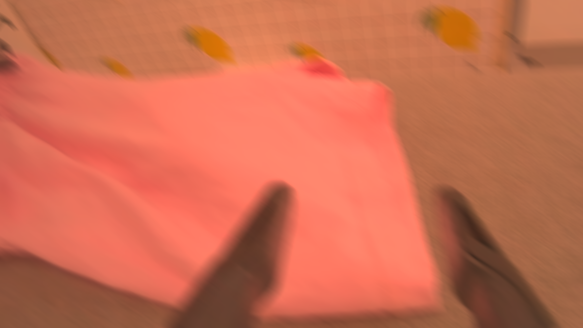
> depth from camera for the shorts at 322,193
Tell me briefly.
Close to 0.192 m.
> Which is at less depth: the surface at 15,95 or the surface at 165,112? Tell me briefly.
The nearer one is the surface at 165,112.
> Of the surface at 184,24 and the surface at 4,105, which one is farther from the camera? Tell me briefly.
The surface at 184,24 is the more distant one.
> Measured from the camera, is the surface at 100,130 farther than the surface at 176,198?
yes
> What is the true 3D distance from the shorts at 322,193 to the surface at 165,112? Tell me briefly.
I'd say 0.119 m.
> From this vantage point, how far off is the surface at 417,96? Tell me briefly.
0.277 m from the camera.
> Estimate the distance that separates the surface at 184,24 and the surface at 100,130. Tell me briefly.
It comes to 0.801 m.
